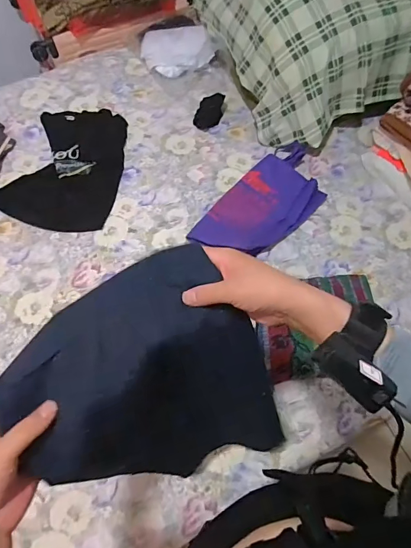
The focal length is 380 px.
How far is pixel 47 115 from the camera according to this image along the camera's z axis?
124.3 cm

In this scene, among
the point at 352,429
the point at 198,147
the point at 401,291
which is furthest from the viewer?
the point at 198,147

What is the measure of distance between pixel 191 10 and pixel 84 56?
45.3 cm

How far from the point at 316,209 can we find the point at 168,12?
0.997 m

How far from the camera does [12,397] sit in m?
0.364

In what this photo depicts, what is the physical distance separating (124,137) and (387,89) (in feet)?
2.851

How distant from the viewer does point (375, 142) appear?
117.2 cm

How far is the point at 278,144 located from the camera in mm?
1215

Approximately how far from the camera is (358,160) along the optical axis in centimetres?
123.3

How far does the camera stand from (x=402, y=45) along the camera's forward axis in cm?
110.8

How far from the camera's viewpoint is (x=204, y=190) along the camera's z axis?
115.5 centimetres

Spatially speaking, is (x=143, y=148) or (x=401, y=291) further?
(x=143, y=148)

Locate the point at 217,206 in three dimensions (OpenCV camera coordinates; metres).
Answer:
(0.038, -0.207, 1.143)

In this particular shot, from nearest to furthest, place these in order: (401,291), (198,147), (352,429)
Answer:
(352,429), (401,291), (198,147)

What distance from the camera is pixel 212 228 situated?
1.106m

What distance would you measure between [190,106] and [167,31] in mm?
333

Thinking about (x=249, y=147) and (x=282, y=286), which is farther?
(x=249, y=147)

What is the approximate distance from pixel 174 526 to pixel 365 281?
72.4 centimetres

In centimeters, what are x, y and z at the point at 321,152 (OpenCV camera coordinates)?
(39.9, -41.7, 128.3)

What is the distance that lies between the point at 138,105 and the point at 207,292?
44.33 inches

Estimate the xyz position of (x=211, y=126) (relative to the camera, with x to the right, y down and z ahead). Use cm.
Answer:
(2.1, -50.6, 127.7)

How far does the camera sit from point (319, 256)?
3.576 ft
